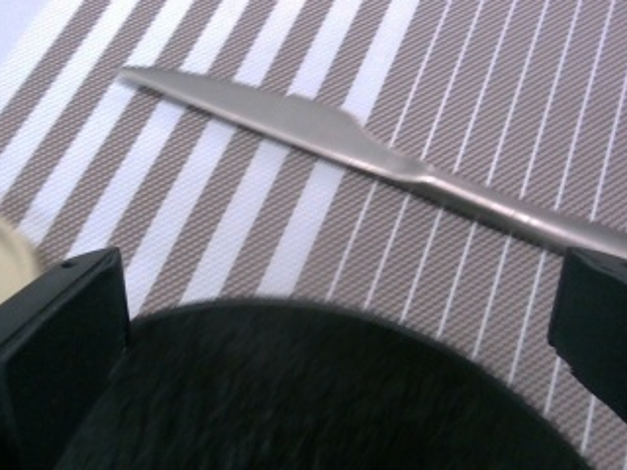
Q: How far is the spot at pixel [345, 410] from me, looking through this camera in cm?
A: 12 cm
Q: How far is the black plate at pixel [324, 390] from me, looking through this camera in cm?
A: 12 cm
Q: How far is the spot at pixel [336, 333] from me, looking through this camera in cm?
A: 12 cm
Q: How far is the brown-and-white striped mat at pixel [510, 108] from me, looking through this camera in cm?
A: 17 cm
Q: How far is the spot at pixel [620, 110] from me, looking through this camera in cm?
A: 17 cm
